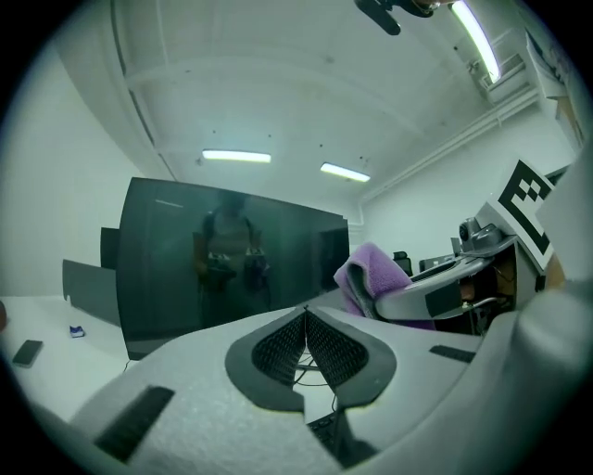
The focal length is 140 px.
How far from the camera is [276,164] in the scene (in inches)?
122.27

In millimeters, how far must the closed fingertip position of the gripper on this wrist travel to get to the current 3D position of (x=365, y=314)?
63

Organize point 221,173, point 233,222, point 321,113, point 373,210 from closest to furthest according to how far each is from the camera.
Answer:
point 233,222
point 321,113
point 221,173
point 373,210

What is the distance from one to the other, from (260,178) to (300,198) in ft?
3.875

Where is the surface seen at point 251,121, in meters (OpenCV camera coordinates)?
(-0.883, -2.055, 2.011)

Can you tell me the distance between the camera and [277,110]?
1.863m

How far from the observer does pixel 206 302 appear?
225mm

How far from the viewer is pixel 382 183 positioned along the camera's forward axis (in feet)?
11.059

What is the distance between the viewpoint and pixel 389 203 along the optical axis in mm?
3230

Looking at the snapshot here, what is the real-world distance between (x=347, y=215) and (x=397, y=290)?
4.140 meters

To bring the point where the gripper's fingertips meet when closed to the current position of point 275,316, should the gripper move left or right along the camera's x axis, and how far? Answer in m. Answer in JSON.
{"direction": "left", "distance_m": 0.026}

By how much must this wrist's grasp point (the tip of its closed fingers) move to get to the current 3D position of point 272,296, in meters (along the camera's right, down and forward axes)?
(-0.073, 0.083, 0.195)

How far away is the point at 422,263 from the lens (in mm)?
870

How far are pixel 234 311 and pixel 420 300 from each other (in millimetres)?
302

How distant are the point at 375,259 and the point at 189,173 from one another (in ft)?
14.493

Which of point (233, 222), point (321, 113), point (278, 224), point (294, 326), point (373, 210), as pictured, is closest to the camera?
point (294, 326)

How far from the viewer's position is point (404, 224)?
287.6cm

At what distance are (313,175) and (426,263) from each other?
329.7 centimetres

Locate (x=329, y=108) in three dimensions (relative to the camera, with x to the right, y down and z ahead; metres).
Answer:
(0.471, -2.146, 1.819)

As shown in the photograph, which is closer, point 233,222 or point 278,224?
point 233,222

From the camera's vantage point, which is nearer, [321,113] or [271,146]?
[321,113]

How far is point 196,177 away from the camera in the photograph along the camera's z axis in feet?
10.271

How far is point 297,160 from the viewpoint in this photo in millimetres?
3005

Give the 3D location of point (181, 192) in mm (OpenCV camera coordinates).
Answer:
(-240, -89, 223)

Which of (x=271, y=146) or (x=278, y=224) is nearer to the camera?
(x=278, y=224)

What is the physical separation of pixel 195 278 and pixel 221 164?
364.1cm

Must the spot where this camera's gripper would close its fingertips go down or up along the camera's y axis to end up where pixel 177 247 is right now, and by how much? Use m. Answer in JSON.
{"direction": "up", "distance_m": 0.034}
